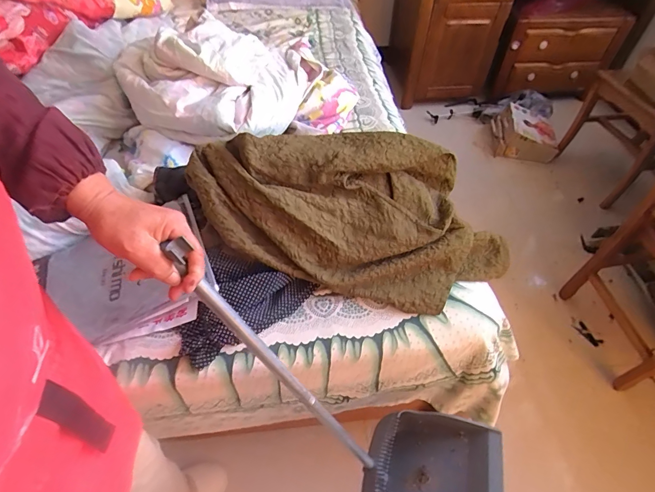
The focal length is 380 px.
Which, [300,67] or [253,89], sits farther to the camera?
[300,67]

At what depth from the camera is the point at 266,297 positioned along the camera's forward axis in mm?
691

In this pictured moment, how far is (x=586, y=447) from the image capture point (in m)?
1.364

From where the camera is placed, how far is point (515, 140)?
179.8 cm

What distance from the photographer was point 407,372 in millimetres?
716

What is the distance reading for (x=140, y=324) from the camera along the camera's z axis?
2.184 ft

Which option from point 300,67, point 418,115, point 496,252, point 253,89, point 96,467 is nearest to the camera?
point 96,467

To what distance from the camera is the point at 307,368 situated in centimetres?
65.8

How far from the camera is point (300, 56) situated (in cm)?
107.1

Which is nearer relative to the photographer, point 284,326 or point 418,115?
point 284,326

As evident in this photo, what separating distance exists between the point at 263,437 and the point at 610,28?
1.892 metres

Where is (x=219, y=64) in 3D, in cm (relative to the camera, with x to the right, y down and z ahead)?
(-25.2, -42.2, 87.8)

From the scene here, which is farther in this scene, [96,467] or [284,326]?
[284,326]

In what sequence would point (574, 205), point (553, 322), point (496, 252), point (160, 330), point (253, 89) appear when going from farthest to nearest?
point (574, 205)
point (553, 322)
point (253, 89)
point (496, 252)
point (160, 330)

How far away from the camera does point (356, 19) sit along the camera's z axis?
1589mm

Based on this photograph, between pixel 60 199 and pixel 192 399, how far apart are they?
45.4cm

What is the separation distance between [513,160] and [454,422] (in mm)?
1436

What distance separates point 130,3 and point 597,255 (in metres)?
1.804

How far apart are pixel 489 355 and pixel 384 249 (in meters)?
0.280

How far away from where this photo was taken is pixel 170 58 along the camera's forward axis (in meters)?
0.901

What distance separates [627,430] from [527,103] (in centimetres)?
165.1

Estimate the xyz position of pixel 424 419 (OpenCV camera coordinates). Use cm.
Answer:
(19.2, 34.2, 74.5)

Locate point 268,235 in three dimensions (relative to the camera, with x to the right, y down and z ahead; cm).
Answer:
(-11.1, -2.0, 70.7)
